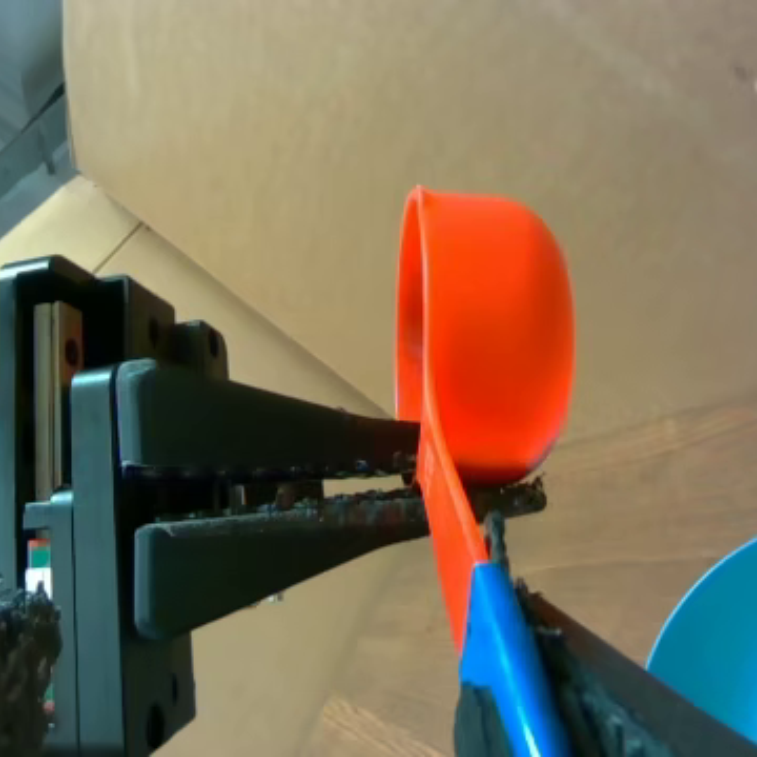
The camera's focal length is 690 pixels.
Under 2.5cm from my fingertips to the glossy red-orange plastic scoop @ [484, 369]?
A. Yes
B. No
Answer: B
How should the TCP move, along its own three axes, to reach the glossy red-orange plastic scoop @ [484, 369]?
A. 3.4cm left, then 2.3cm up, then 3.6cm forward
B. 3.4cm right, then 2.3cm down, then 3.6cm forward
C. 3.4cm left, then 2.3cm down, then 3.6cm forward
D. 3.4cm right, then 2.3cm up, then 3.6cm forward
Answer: D
